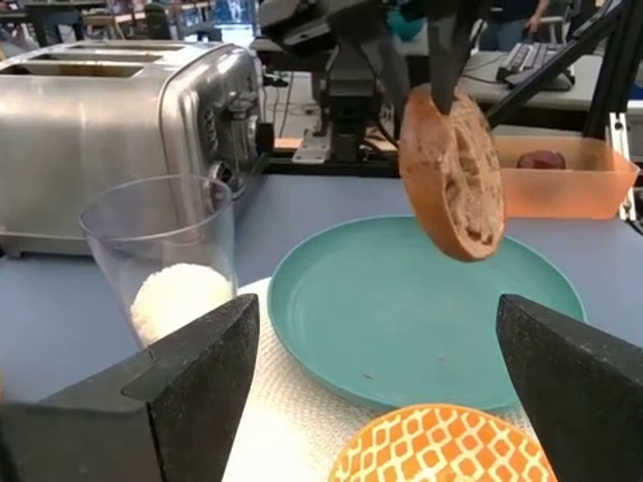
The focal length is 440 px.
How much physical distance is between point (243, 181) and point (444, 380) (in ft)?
1.128

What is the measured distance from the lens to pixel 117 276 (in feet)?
0.814

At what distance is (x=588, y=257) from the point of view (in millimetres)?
461

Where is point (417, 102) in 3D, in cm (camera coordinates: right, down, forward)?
(5.6, -8.1, 25.1)

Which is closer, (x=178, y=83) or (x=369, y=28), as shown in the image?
(x=369, y=28)

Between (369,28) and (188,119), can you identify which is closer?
(369,28)

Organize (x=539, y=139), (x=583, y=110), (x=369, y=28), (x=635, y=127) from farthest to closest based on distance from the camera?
(x=635, y=127)
(x=583, y=110)
(x=539, y=139)
(x=369, y=28)

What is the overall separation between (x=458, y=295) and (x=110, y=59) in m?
0.430

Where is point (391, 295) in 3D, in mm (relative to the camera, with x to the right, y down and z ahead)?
(66, 51, 404)

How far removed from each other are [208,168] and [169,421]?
1.327ft

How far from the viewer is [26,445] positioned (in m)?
0.039

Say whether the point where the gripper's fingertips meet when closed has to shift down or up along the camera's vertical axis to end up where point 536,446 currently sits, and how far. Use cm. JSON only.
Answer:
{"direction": "down", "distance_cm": 8.5}

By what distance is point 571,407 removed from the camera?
7.6 centimetres

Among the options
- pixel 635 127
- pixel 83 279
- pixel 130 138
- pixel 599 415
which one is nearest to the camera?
pixel 599 415

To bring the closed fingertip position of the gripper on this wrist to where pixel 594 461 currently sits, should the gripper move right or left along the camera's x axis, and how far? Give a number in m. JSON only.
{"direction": "right", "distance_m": 0.032}

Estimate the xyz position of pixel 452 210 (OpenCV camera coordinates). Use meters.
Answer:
(0.071, -0.016, 0.233)

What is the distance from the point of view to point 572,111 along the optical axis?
2.559 feet

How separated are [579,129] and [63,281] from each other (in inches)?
33.81

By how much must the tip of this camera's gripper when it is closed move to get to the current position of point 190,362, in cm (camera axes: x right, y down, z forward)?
(-3.6, -0.1, -3.8)

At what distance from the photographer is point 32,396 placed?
324 millimetres

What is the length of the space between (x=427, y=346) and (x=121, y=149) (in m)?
0.324

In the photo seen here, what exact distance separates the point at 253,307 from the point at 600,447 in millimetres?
73

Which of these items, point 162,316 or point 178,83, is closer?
point 162,316

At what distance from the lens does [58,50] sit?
499 millimetres

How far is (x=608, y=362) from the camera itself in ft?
0.221

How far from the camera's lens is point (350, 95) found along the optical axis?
0.612 meters

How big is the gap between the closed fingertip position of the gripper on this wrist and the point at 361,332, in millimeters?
262
